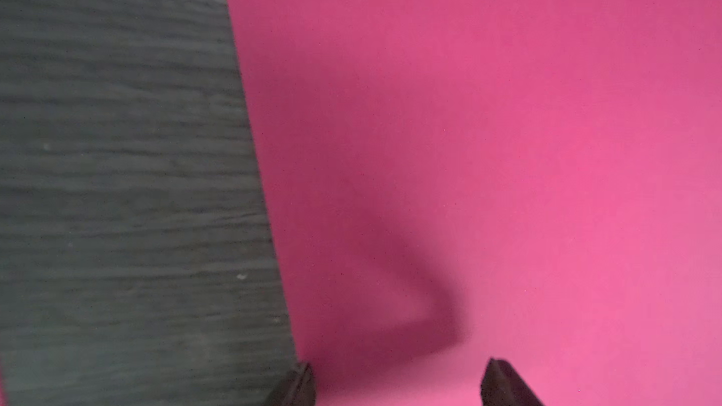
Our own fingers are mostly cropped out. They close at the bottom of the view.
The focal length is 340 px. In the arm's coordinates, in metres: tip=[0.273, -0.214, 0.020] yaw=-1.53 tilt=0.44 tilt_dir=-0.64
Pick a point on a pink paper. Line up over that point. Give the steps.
Pink paper: pixel (556, 97)
Going straight down, the gripper lands at: (385, 367)
Offset right in the picture ~ 0.052 m
Offset up in the picture ~ 0.075 m
Picture right, in the arm's axes = (cos(yaw), sin(yaw)) = (cos(-1.53), sin(-1.53)) = (0.041, -0.999)
Picture up, in the arm's axes = (-sin(yaw), cos(yaw)) = (0.999, 0.041)
Move = offset right * picture right + offset up * picture up = 0.052 * (0.041, -0.999) + 0.075 * (0.999, 0.041) = (0.077, -0.049) m
New position = tip + move = (0.273, -0.214) + (0.077, -0.049) = (0.350, -0.263) m
Distance to move = sqrt(0.077**2 + (-0.049)**2) = 0.091 m
Lined up before moving (within 0.02 m)? 0.091 >= 0.02, so no
